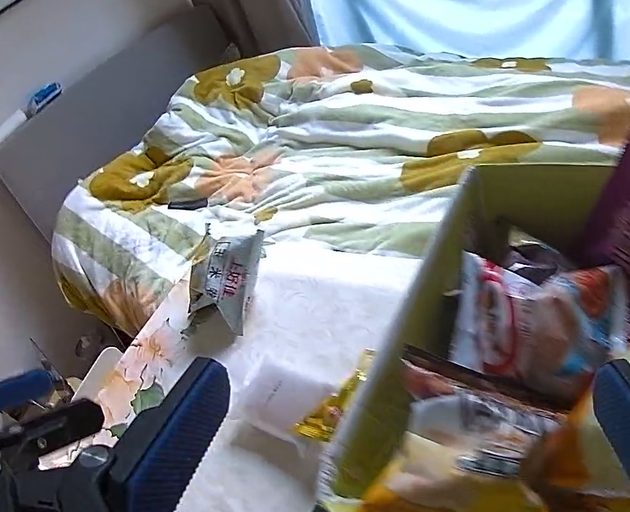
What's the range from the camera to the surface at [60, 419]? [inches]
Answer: 6.5 inches
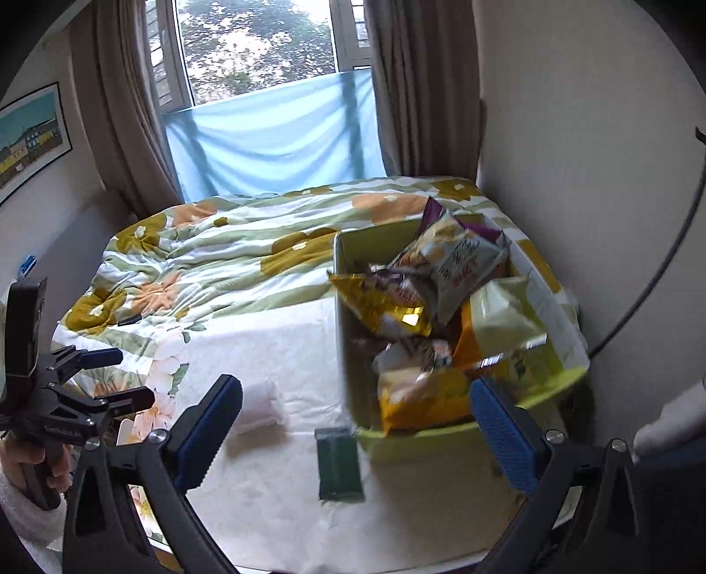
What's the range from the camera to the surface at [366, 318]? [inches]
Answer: 10.4 inches
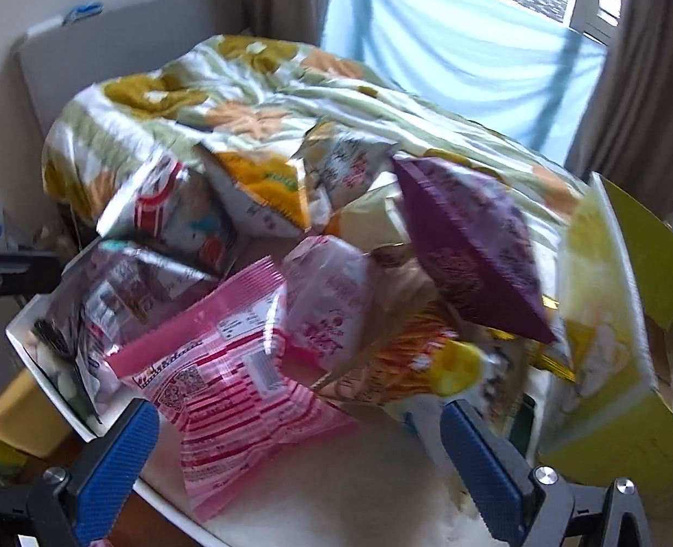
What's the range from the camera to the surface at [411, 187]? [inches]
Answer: 7.3 inches
